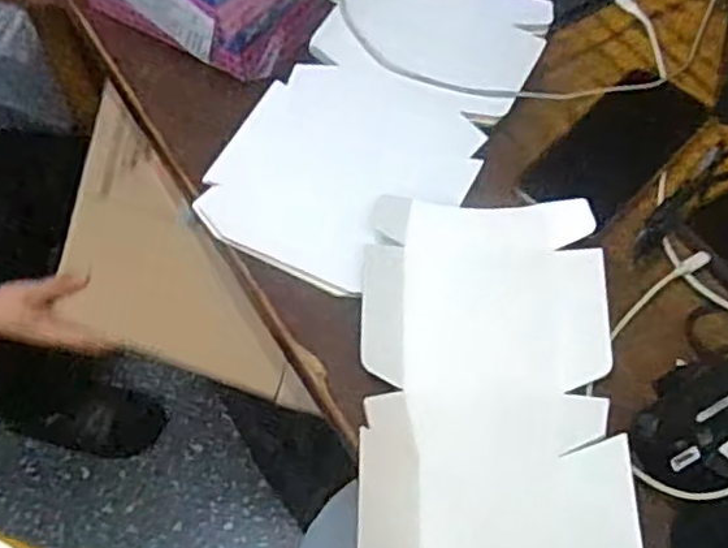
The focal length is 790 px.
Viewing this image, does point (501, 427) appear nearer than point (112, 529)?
Yes

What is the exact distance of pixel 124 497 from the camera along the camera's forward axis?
1.29 metres

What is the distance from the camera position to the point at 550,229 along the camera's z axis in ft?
1.87

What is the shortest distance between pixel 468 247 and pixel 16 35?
114.4 cm

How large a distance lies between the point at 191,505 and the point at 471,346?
0.87 m

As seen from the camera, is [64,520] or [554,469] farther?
[64,520]

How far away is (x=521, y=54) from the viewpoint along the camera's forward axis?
66.9 cm

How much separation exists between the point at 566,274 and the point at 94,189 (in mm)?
615

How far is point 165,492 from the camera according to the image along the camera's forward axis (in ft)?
4.23

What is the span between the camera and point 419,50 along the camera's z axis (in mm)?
675

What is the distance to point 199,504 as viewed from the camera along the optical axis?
127.2cm

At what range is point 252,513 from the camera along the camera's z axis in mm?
1257

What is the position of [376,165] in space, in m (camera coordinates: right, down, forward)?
(0.010, -0.084, 0.624)

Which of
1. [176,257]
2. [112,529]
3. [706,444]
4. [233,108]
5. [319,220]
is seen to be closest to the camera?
[706,444]

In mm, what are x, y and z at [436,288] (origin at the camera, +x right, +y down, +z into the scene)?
(52, 11, 563)

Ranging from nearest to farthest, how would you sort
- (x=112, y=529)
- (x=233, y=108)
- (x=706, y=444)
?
(x=706, y=444), (x=233, y=108), (x=112, y=529)

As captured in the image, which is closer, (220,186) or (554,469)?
(554,469)

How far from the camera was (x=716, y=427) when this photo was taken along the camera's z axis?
482mm

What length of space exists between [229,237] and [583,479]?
311 millimetres

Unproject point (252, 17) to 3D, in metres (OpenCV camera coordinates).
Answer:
(-0.088, -0.203, 0.649)

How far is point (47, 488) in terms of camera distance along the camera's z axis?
1.30 metres

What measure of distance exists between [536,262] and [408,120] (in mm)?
163

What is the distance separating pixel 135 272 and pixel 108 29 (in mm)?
319
